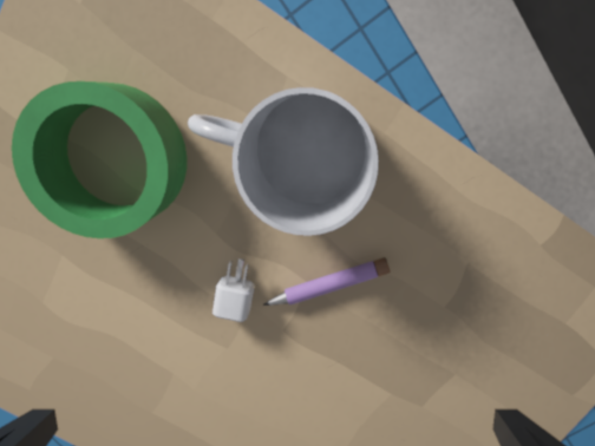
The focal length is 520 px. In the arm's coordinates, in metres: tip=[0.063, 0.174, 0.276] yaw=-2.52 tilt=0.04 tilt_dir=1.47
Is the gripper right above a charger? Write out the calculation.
Charger: at (234, 295)
Where the gripper would land: (318, 189)
Error right in the image ≈ -0.063 m
Error up in the image ≈ -0.078 m
Image right, in the arm's axes = (cos(yaw), sin(yaw)) = (cos(-2.52), sin(-2.52)) = (-0.813, -0.582)
Image up, in the arm's axes = (-sin(yaw), cos(yaw)) = (0.582, -0.813)
Move = error right × image right + error up × image up = -0.063 × (-0.813, -0.582) + (-0.078) × (0.582, -0.813) = (0.006, 0.100) m
Goal = tip + move = (0.063, 0.174) + (0.006, 0.100) = (0.069, 0.274) m
Length of the move = √(0.006² + 0.100²) = 0.100 m
Lined up (within 0.02 m)? 0.100 ≥ 0.02, so no
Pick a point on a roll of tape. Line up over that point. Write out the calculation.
Roll of tape: at (58, 176)
Where the gripper would land: (318, 189)
Error right in the image ≈ -0.186 m
Error up in the image ≈ 0.012 m
Image right, in the arm's axes = (cos(yaw), sin(yaw)) = (cos(-2.52), sin(-2.52)) = (-0.813, -0.582)
Image up, in the arm's axes = (-sin(yaw), cos(yaw)) = (0.582, -0.813)
Move = error right × image right + error up × image up = -0.186 × (-0.813, -0.582) + 0.012 × (0.582, -0.813) = (0.158, 0.098) m
Goal = tip + move = (0.063, 0.174) + (0.158, 0.098) = (0.221, 0.272) m
Length of the move = √(0.158² + 0.098²) = 0.186 m
Lined up to begin with (within 0.02 m)? 0.186 ≥ 0.02, so no
